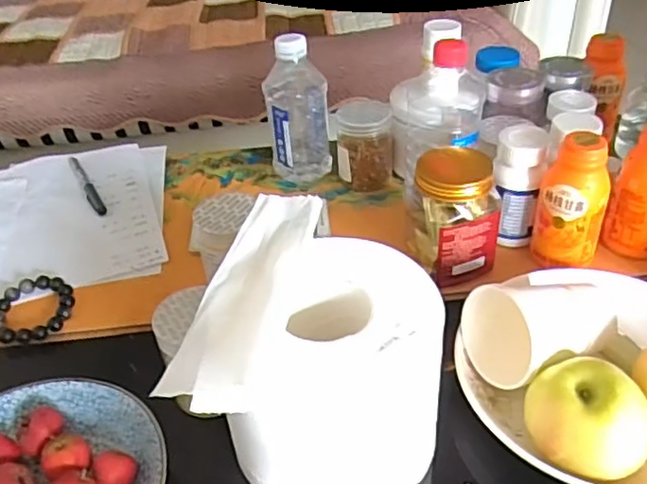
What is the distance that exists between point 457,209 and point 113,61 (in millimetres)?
904

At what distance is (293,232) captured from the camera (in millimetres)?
435

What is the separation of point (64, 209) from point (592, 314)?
0.525 meters

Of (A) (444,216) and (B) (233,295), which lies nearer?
(B) (233,295)

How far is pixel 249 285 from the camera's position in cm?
40.1

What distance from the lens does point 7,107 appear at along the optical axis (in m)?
1.172

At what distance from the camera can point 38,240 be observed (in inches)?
25.20

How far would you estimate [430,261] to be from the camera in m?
0.547

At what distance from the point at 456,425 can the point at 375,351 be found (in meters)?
0.178

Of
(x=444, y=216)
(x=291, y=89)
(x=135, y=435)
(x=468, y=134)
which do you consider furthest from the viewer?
(x=291, y=89)

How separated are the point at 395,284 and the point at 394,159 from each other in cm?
30.6

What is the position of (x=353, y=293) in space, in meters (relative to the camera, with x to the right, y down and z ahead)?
(0.018, 0.032, 0.390)

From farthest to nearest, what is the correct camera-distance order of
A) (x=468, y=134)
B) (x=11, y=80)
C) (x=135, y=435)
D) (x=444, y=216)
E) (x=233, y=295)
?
(x=11, y=80)
(x=468, y=134)
(x=444, y=216)
(x=135, y=435)
(x=233, y=295)

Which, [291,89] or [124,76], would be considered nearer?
[291,89]

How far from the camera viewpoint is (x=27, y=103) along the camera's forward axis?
3.847 feet

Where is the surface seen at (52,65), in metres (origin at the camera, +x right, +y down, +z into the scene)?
(-0.511, -0.333, 1.199)

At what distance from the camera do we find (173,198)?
27.15 inches

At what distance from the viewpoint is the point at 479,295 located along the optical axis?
459 mm

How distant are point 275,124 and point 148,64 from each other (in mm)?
635

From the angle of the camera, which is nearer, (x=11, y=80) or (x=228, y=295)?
(x=228, y=295)

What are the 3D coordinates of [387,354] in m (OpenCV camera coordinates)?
(0.036, 0.063, 0.359)

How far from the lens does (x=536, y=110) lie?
628 mm

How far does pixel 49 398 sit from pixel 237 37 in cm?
93.4
